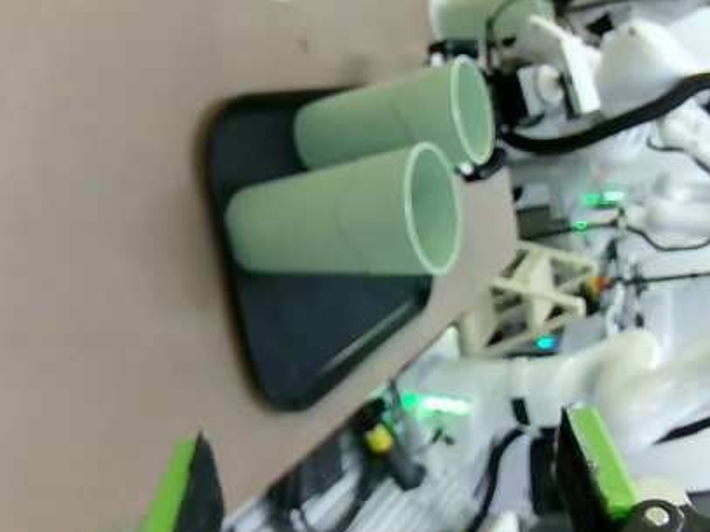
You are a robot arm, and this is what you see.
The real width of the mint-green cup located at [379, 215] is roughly 7.3 centimetres.
